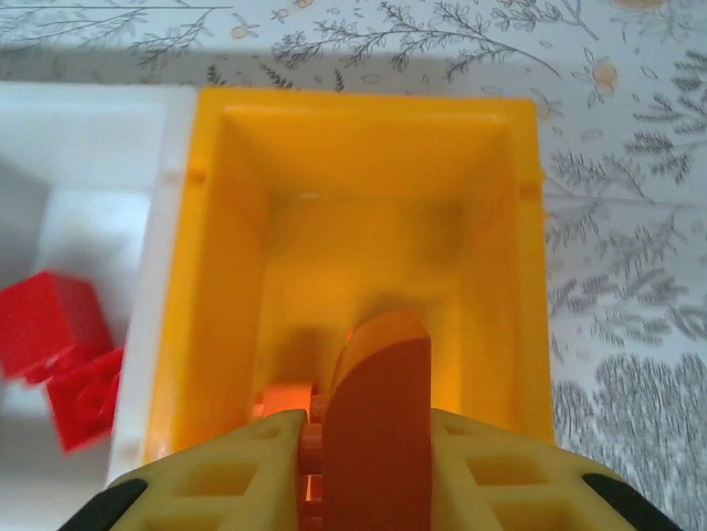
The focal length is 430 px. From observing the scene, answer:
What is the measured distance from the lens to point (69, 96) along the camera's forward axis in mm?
155

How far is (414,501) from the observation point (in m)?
0.074

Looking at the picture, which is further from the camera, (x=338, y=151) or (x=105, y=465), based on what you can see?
(x=105, y=465)

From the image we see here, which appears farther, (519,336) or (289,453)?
(519,336)

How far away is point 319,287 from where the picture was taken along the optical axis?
211 millimetres

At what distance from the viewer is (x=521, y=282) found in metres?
0.140

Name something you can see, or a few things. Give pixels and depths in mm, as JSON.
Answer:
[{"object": "upright orange brick", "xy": [381, 409], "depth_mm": 73}]

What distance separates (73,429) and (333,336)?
117 mm

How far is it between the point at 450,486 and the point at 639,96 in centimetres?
25.5

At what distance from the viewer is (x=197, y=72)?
0.804ft

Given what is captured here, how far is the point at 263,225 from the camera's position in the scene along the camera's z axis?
0.208m

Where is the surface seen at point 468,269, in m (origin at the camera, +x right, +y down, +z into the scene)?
(0.053, 0.002, 0.203)

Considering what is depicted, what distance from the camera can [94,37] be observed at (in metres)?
0.252

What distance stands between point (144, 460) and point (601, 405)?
0.192 m

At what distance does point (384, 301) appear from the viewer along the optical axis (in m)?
0.209

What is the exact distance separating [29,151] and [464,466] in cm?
21.5

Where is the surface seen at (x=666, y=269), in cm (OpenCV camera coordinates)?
(15.5, 0.2, 21.3)

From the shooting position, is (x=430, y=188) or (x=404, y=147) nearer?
(x=404, y=147)
